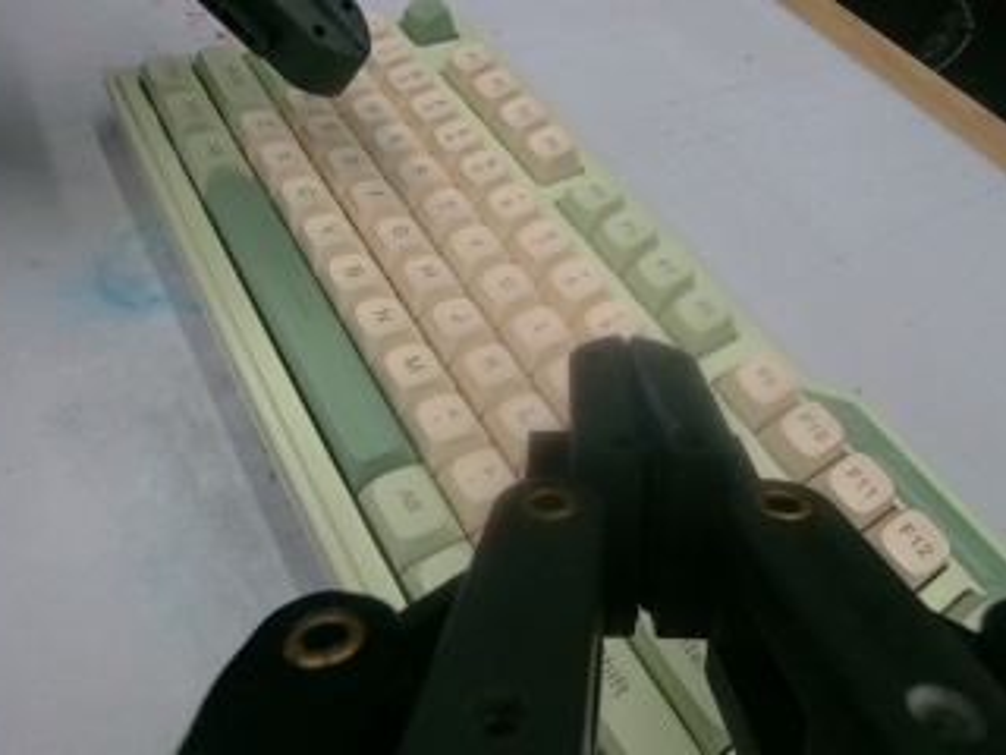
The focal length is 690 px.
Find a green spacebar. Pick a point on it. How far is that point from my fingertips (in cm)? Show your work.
Where the fingertips would meet: pixel (625, 417), depth ≈ 11.2 cm
Green spacebar: pixel (363, 432), depth ≈ 17.1 cm
Forward = object depth − fingertip depth = 17.1 − 11.2 = 5.9 cm
Right of the fingertips ≈ -6.1 cm
Down from the fingertips ≈ 0.7 cm
Straight-line distance = √(forward² + right² + down²) = √(5.9² + (-6.1)² + 0.7²) = 8.5 cm
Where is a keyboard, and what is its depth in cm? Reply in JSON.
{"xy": [416, 243], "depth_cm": 21.0}
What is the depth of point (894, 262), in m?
0.303
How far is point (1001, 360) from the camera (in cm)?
27.8
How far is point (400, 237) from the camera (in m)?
0.210
